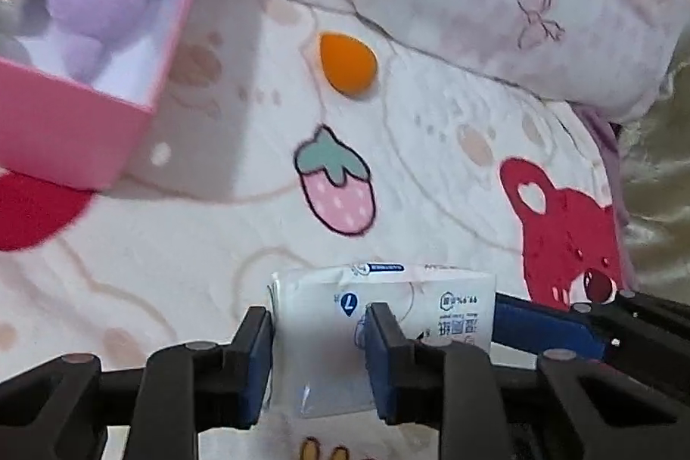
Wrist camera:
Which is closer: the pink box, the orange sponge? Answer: the pink box
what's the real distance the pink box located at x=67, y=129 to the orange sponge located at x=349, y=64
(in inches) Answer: 9.2 inches
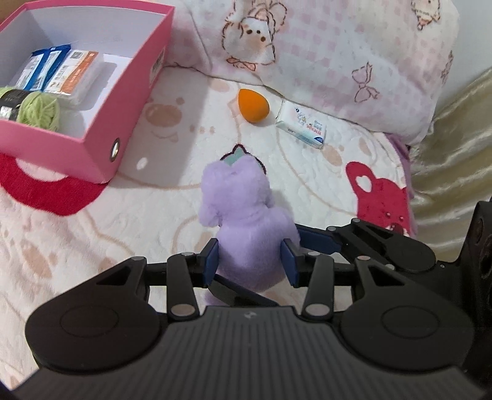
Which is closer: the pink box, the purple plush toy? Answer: the purple plush toy
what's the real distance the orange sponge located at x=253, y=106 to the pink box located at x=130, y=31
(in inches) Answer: 8.2 inches
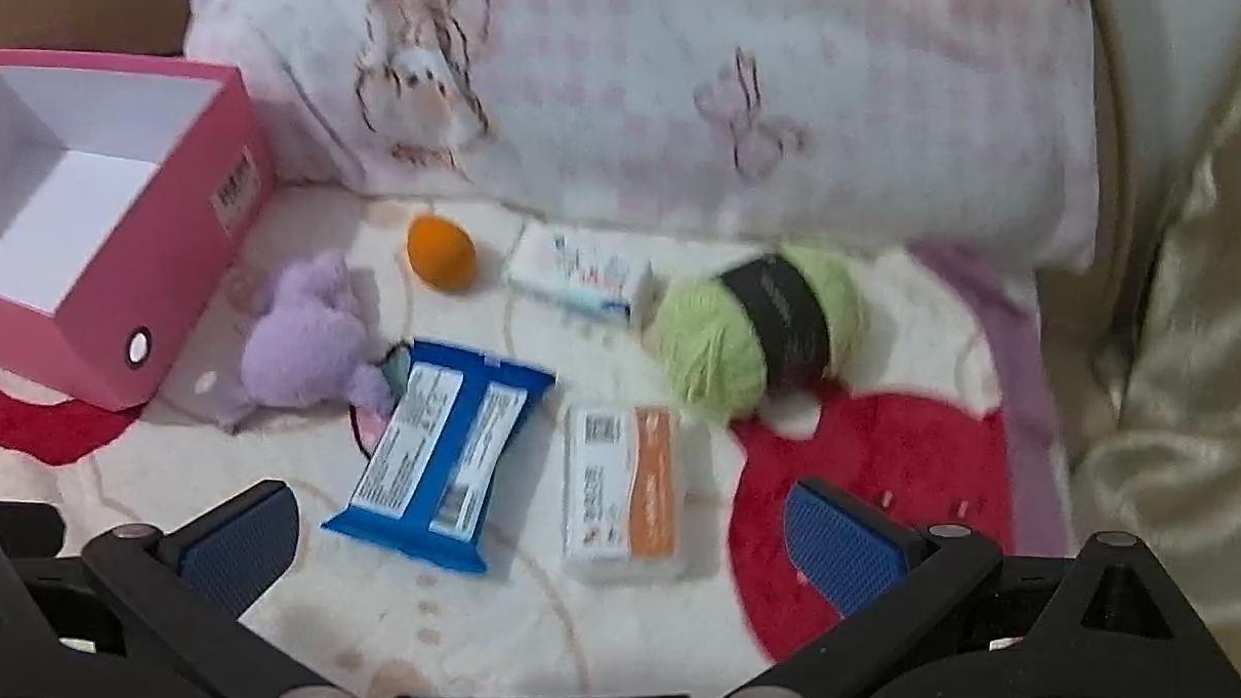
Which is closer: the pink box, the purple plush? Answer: the purple plush
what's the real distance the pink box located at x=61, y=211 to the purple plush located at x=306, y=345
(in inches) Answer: 11.4 inches
